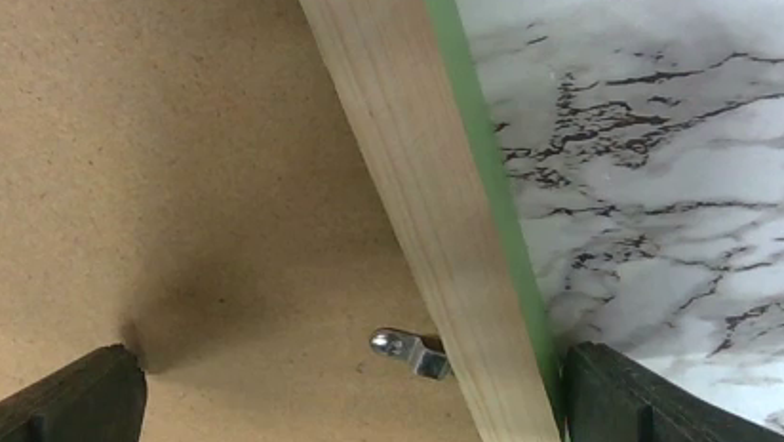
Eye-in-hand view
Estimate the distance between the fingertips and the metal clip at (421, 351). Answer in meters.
0.014 m.
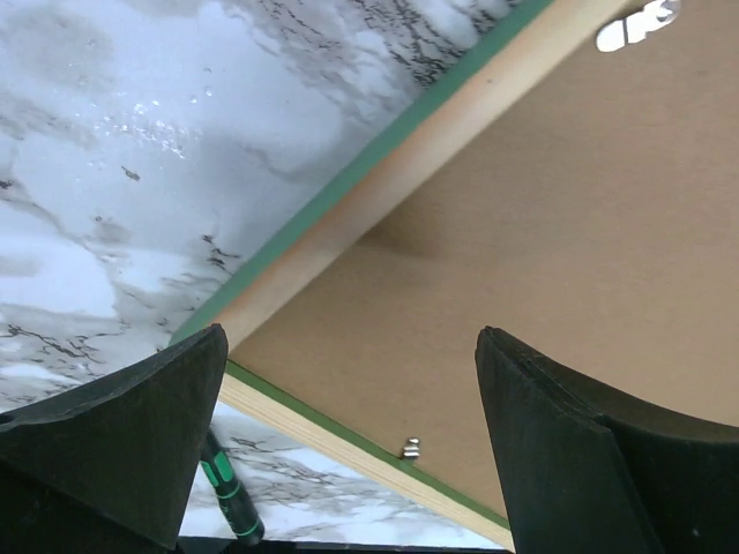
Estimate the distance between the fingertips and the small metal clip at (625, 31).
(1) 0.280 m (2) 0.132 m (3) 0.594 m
2
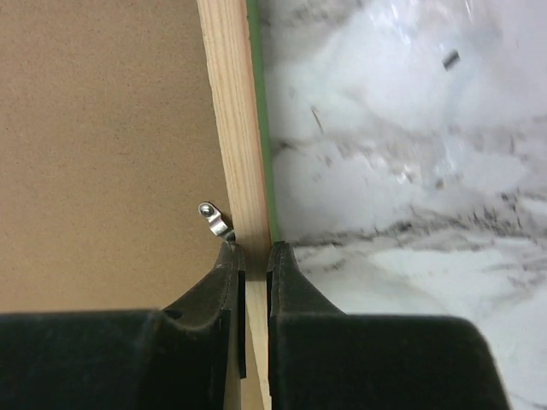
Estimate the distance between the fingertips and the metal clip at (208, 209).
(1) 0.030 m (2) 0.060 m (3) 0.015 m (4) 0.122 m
1
